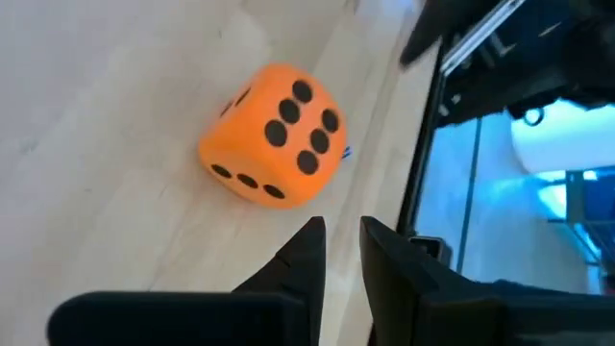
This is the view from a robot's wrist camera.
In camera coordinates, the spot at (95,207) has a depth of 7.9 in.
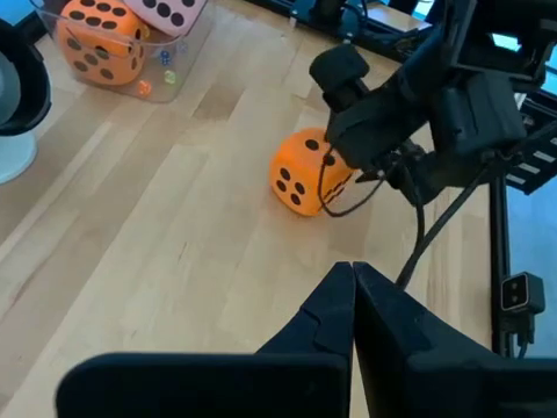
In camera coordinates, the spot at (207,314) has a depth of 15.7 in.
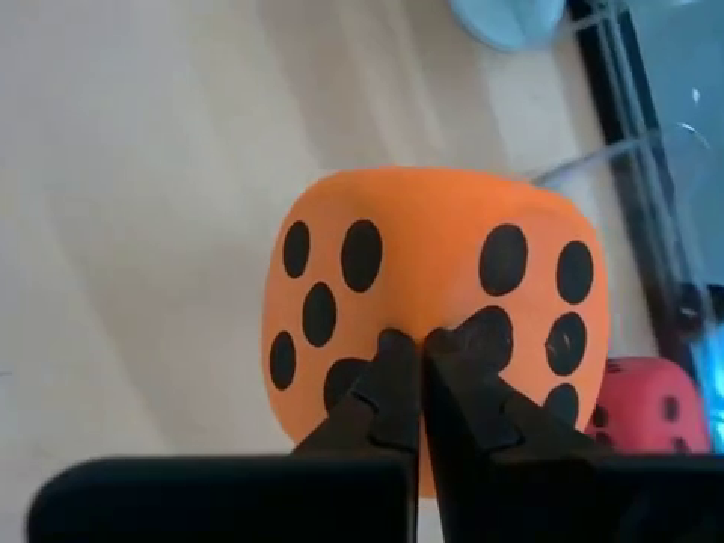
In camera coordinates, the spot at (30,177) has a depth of 9.4 in.
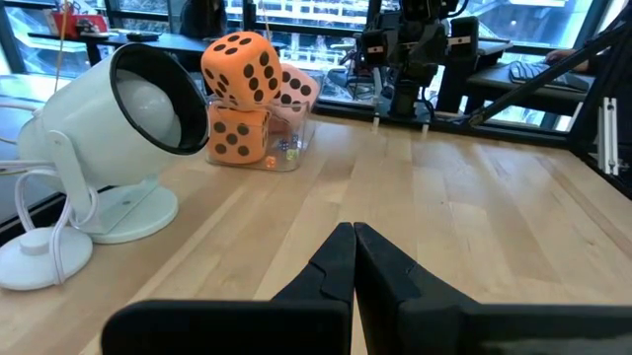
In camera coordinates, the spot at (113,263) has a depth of 12.3 in.
